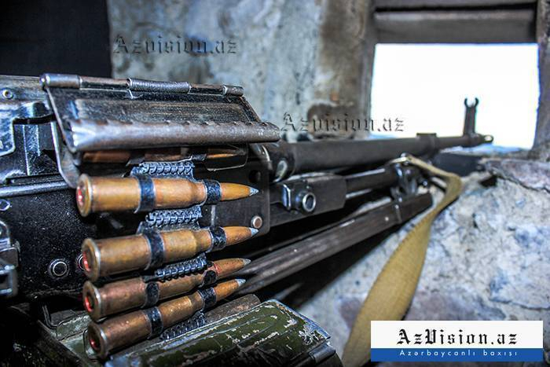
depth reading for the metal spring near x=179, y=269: 27.4 cm
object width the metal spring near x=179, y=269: 0.6 cm
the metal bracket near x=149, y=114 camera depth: 26.0 cm
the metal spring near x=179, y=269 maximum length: 2.9 cm
